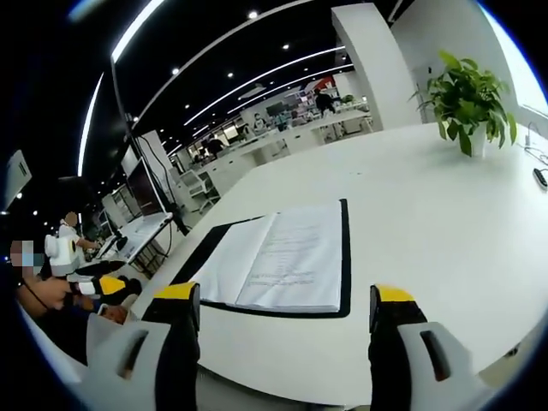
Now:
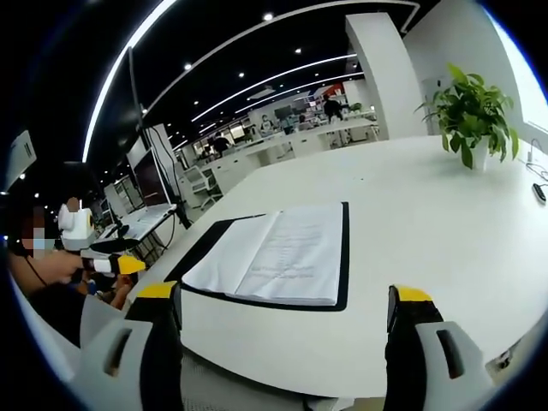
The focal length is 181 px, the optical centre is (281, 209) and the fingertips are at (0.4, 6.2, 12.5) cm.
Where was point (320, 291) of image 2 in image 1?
[322, 298]
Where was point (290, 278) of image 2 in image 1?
[290, 285]
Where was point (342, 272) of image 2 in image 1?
[344, 276]
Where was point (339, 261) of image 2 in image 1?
[340, 264]
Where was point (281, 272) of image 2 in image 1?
[280, 279]
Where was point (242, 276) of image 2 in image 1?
[242, 284]
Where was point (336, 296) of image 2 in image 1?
[339, 302]
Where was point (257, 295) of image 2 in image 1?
[257, 304]
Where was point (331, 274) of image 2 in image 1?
[333, 278]
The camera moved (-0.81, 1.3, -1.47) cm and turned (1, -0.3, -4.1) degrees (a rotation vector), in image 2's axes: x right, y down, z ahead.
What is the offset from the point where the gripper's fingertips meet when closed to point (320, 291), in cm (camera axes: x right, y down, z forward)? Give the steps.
In image 1: (322, 298)
Lens distortion: too large to triangulate
Estimated depth: about 24.8 cm
Right of the camera: about 5.8 cm
Down from the camera: about 12.4 cm
From the fingertips = (right, down, depth) - fingertips = (5.8, 12.4, 24.8) - (0.4, 6.2, 12.5) = (5.4, 6.2, 12.3) cm
Is that point where the fingertips would close? no
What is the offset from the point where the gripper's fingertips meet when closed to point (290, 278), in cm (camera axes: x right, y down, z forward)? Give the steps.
In image 1: (290, 285)
Lens distortion: too large to triangulate
Estimated depth: about 29.5 cm
Right of the camera: about 1.6 cm
Down from the camera: about 11.9 cm
From the fingertips = (right, down, depth) - fingertips = (1.6, 11.9, 29.5) - (0.4, 6.2, 12.5) = (1.2, 5.7, 17.0) cm
Is that point where the fingertips would close? no
